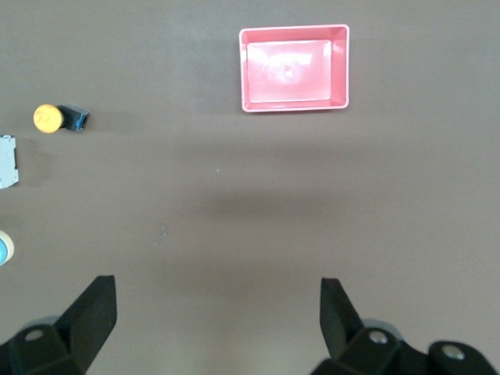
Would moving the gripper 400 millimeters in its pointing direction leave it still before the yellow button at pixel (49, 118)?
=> no
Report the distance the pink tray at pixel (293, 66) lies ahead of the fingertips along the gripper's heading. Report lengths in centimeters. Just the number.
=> 38.4
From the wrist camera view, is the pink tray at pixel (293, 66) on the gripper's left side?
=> no
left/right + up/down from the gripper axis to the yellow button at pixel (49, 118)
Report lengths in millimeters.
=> left: 254 and up: 80
